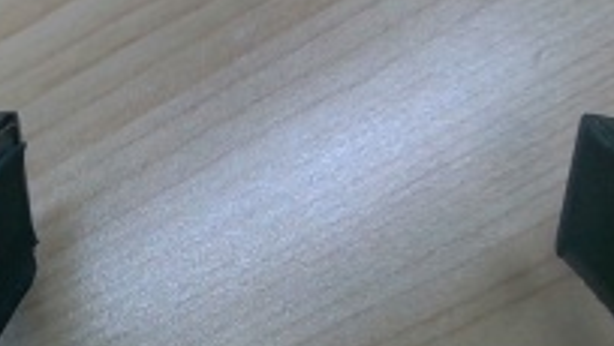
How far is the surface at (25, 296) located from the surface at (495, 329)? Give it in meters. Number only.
0.074

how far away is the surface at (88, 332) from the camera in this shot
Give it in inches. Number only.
3.9

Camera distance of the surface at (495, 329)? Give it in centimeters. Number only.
10.6

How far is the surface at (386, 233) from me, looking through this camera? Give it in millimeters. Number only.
110

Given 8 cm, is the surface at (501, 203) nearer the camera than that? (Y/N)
N

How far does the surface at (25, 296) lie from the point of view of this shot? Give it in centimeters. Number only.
10.0

